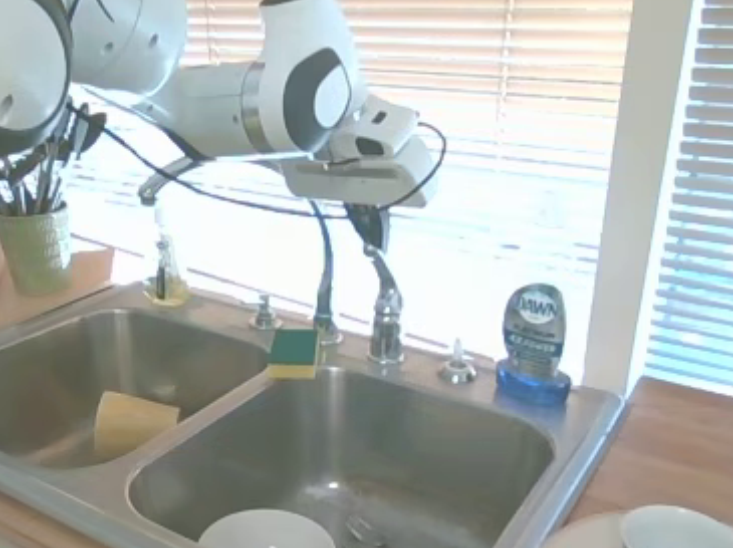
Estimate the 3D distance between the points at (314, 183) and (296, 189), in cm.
3.5
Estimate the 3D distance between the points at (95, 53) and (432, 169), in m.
0.436
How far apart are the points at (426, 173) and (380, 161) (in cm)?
5.4
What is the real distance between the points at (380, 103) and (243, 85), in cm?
18.0
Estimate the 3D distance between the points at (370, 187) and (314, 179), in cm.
7.9
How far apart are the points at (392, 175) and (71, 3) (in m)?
0.446
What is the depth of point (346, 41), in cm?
78.6
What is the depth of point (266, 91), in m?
0.727
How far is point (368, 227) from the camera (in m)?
0.958
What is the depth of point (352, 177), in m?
0.897
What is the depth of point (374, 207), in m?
0.925
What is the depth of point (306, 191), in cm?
96.2
